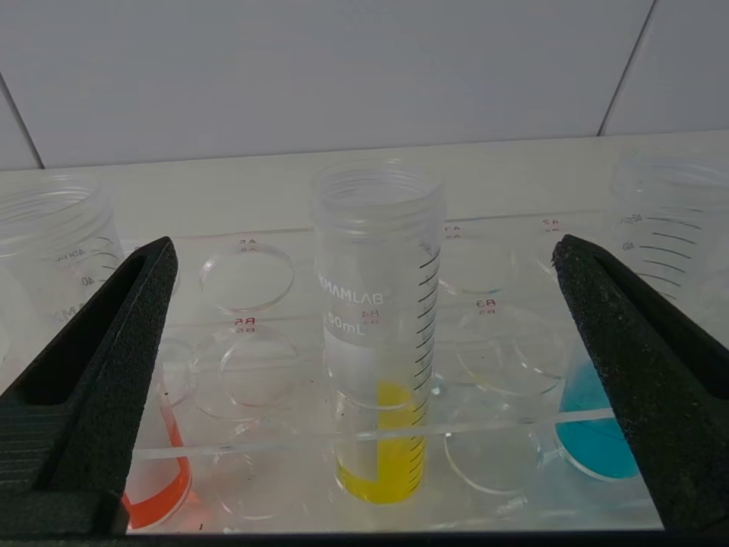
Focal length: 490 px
Q: What's the length of the vector from the spot at pixel <691, 53> to the spot at pixel <243, 328> in cm?
A: 33.3
Q: Calculate the distance from the spot at pixel <88, 331> to the spot at pixel <411, 82>. (Unit: cm)
A: 28.0
Q: Determine whether the spot at pixel <88, 331> is positioned at a distance of less than 5.8 centimetres from the camera.
A: No.
